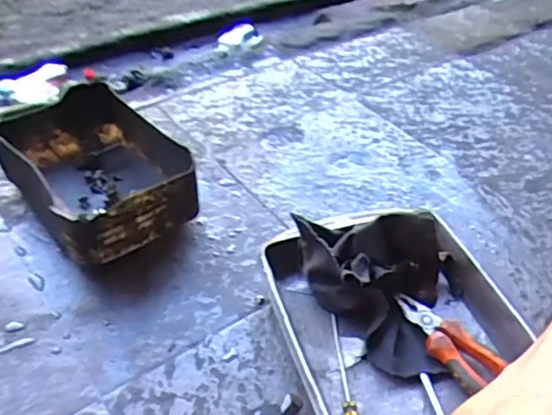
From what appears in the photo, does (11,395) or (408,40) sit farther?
(408,40)

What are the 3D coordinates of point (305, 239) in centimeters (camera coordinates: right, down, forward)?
(3.4, 3.6, 64.7)

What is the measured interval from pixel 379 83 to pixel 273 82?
19.2cm

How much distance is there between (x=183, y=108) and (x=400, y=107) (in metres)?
0.37

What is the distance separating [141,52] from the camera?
1.26m

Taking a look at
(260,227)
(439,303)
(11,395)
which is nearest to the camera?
(11,395)

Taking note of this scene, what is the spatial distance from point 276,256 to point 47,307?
0.871 feet

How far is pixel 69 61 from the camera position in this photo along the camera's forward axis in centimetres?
122.3

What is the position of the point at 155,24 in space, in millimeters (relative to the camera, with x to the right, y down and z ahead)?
(-261, -396, 1257)

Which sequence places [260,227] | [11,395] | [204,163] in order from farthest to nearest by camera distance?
[204,163]
[260,227]
[11,395]

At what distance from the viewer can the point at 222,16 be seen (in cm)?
134.2

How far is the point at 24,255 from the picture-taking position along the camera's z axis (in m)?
0.72

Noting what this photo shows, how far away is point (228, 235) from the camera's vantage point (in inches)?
29.55

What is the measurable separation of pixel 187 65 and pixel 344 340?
2.383ft

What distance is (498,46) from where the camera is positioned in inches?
46.00

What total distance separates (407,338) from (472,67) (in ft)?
2.20

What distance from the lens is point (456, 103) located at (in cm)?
96.8

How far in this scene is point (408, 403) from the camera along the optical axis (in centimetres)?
56.6

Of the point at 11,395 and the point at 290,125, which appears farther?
the point at 290,125

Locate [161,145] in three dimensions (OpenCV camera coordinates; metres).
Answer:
(-0.152, -0.083, 0.771)

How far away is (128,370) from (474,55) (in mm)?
891

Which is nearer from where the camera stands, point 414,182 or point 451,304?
point 451,304

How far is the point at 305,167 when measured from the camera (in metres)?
0.84
